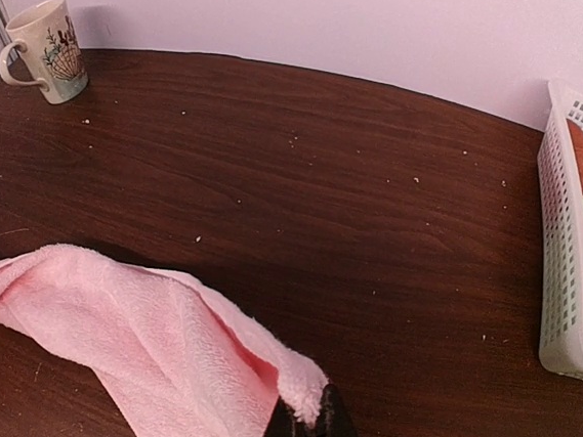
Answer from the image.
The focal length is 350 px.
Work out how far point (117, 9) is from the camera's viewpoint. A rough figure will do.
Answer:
about 17 in
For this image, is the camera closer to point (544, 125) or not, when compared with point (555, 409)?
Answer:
no
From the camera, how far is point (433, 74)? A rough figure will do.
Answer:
about 16 in
